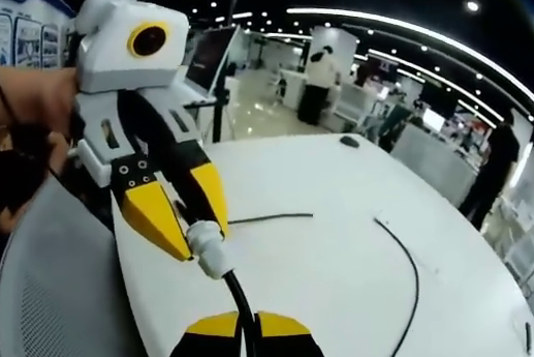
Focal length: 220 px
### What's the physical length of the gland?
0.034 m

